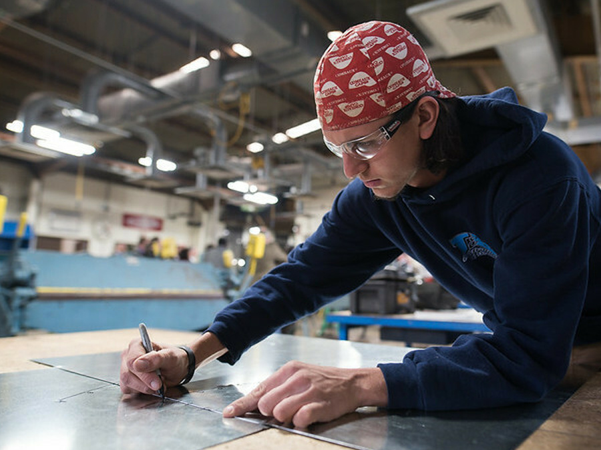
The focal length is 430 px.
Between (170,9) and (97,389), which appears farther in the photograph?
(170,9)

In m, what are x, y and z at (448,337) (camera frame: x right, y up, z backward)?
(0.86, -0.65, -2.42)

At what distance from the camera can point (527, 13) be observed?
2.70 meters

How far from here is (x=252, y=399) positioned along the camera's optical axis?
670 millimetres

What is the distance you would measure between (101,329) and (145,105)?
2.88 metres

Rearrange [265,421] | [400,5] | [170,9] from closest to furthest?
[265,421] → [400,5] → [170,9]

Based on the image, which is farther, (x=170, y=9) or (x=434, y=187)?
(x=170, y=9)

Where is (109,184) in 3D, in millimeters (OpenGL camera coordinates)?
(-5554, 1195, -13006)

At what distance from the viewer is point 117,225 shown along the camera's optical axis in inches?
513

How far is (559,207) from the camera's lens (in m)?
0.68

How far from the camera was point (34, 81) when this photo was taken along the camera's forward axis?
23.6ft

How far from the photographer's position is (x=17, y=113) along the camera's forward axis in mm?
9108

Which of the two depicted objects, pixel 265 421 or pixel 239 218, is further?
pixel 239 218

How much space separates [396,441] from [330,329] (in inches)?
225

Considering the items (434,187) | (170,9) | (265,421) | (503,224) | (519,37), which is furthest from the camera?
(170,9)

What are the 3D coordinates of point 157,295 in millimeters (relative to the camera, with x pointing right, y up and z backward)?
(-1535, -769, -4774)

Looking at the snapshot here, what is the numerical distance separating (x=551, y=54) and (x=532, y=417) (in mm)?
3742

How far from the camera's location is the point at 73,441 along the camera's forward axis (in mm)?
562

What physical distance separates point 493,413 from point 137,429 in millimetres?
549

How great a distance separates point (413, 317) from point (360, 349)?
129cm

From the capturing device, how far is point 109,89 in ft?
23.6

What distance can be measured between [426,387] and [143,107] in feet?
18.5

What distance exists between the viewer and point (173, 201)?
14645 millimetres
